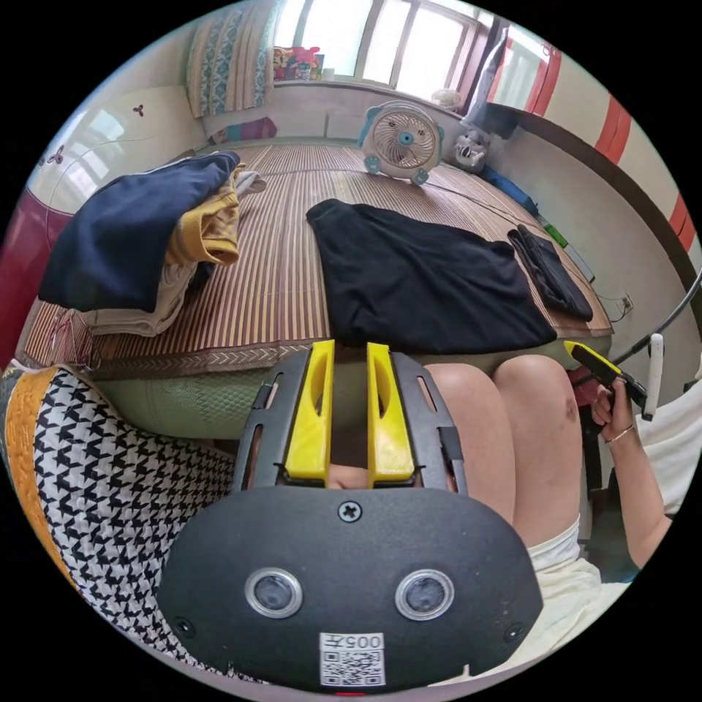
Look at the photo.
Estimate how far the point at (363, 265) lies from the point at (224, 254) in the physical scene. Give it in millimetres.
~233 millimetres
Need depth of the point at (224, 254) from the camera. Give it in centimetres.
~25.9 centimetres
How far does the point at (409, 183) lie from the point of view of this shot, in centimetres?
~65.4 centimetres
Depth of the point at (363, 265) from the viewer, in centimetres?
~34.6 centimetres
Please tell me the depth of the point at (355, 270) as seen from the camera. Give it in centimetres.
~33.6 centimetres
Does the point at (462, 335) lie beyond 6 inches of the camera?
yes
